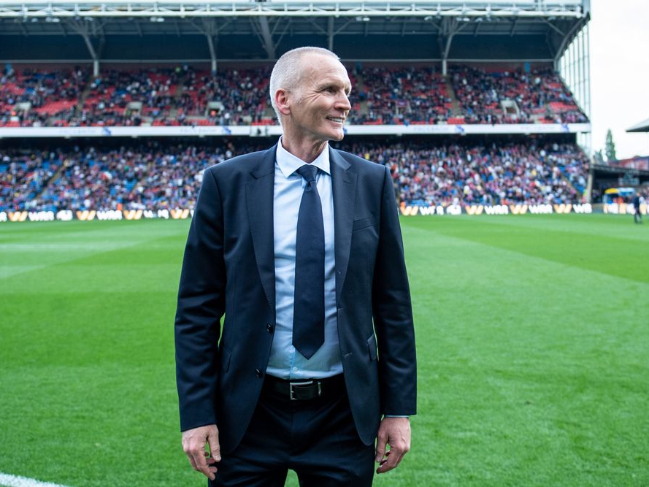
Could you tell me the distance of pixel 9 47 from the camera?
54.8 m

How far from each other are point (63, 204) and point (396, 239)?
47.2 m

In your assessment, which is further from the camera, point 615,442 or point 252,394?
point 615,442

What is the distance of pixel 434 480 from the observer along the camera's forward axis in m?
4.08

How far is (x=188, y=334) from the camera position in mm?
2383

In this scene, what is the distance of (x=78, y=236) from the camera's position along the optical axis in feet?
87.7

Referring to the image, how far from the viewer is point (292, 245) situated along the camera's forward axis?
7.81 ft

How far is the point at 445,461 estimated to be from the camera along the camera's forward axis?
14.3 ft

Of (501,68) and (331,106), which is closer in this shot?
(331,106)

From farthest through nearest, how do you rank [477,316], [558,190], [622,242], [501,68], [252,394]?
[501,68] → [558,190] → [622,242] → [477,316] → [252,394]

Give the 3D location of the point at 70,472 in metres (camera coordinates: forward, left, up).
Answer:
(4.21, 1.64, -1.48)

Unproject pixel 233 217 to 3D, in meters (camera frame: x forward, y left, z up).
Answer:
(2.42, 0.34, 0.09)

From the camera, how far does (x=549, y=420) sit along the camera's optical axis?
507 centimetres

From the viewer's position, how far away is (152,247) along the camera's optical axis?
67.4 ft

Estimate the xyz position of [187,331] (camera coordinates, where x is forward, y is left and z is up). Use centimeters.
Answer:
(239, 50, -32)

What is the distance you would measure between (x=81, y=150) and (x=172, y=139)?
7.21 m

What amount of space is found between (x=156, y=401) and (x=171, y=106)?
48679 millimetres

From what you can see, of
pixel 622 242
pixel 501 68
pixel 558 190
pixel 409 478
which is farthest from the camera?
pixel 501 68

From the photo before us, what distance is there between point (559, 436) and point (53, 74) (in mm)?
57625

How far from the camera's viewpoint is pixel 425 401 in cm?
553

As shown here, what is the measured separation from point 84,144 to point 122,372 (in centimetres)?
4974

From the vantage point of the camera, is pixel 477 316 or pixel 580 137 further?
pixel 580 137

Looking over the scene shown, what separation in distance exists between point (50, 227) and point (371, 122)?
25.4 meters
